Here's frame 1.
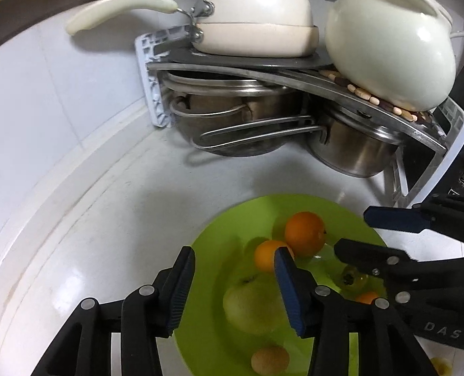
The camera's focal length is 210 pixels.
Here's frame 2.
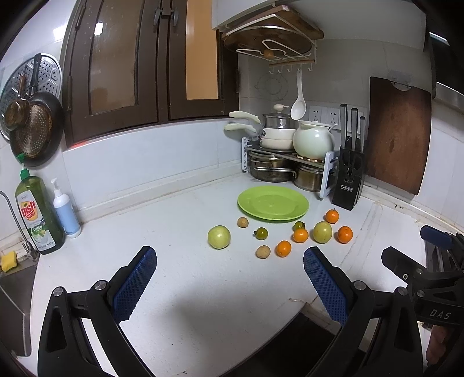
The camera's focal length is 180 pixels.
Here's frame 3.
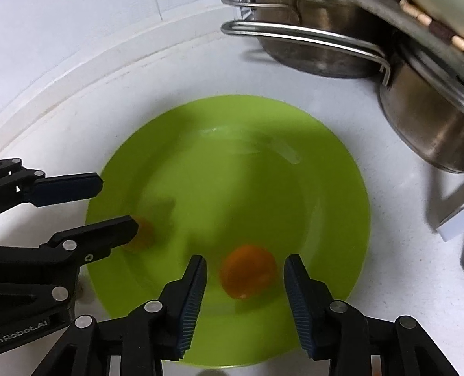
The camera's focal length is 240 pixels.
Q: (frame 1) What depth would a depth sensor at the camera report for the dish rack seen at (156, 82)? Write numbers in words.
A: twenty-six centimetres
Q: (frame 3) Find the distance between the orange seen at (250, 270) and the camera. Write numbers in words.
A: eleven centimetres
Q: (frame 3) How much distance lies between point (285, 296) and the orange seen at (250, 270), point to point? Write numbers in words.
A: four centimetres
